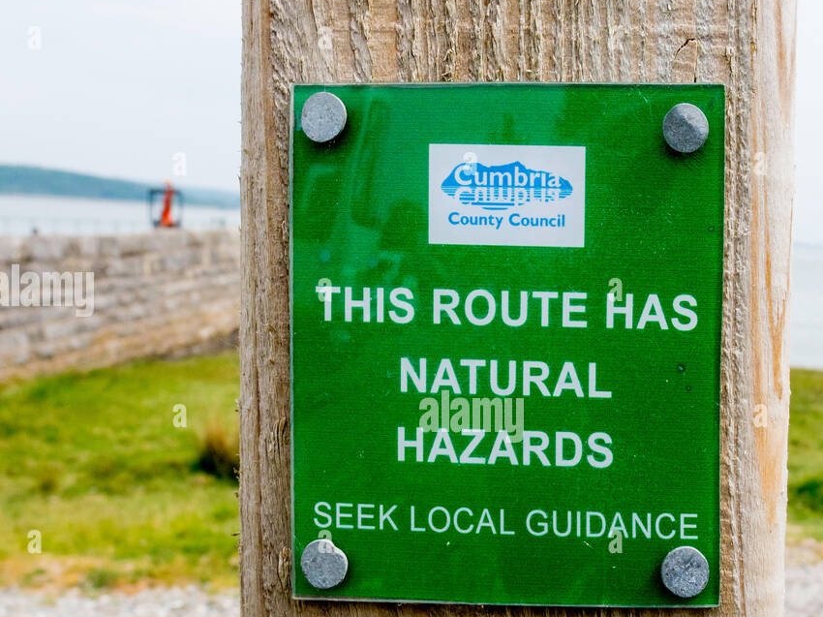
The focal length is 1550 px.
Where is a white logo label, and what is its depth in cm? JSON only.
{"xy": [506, 195], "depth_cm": 39.6}
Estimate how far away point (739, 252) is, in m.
0.401
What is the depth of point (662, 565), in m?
0.402
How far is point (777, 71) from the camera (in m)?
0.400
